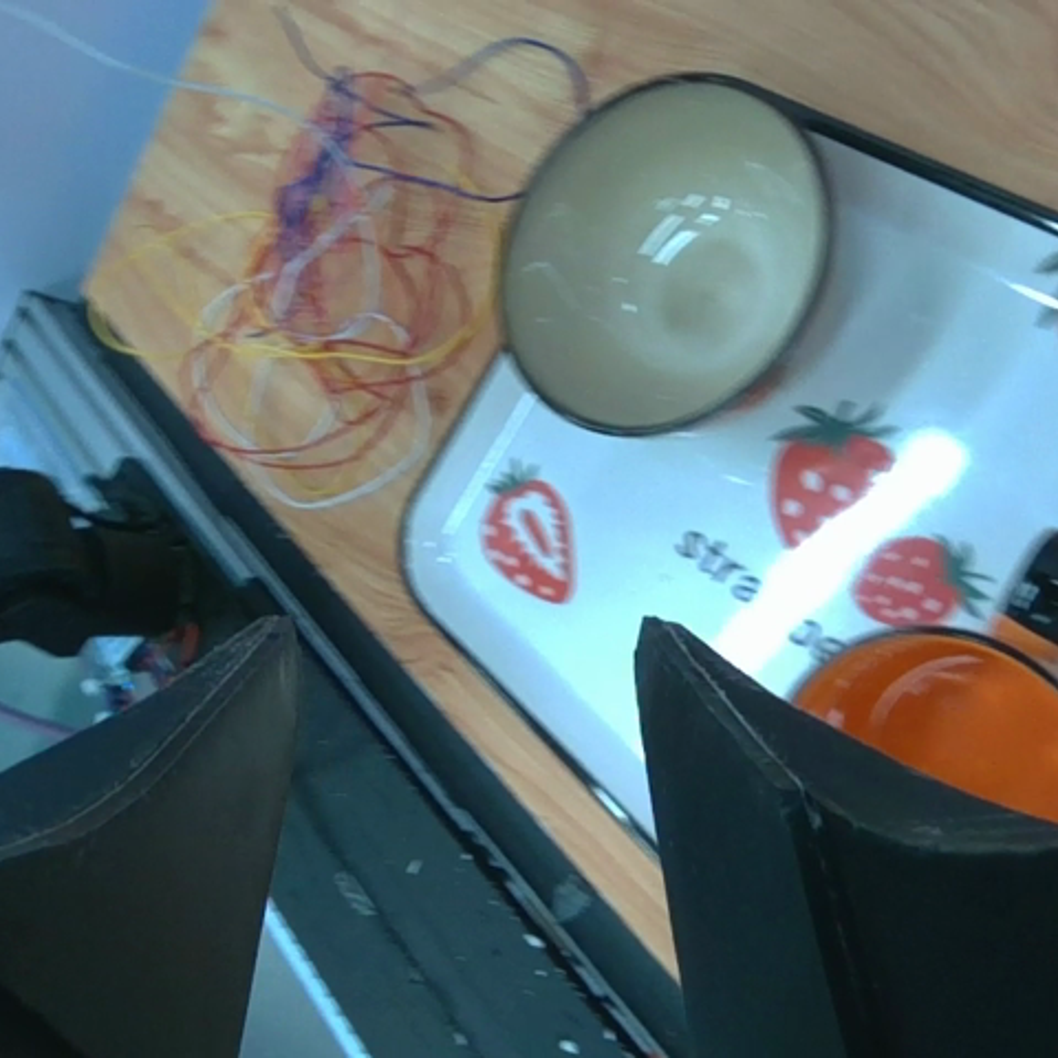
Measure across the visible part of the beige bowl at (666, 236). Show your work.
Physical size ≈ 12.5 cm
Edge pixels: (582, 421), (746, 92)
Apparent size = √((746 - 582)² + (421 - 92)²) = 368 px
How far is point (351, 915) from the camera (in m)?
0.477
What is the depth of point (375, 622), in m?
0.492
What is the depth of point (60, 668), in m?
0.667
